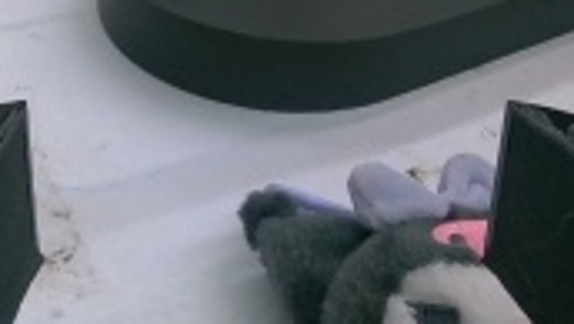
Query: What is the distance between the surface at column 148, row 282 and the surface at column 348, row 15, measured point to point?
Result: Roughly 17 cm in a straight line.
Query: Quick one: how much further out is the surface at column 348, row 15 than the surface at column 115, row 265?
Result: 12 cm more distance.
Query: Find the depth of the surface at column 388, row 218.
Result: Its depth is about 17 cm.
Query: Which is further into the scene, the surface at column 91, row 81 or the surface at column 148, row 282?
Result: Looks like the surface at column 91, row 81.
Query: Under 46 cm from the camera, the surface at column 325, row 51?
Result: yes
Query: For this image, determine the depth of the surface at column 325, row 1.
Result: Estimated at 33 cm.
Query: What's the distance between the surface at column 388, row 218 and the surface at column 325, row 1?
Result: Looks like 18 cm.
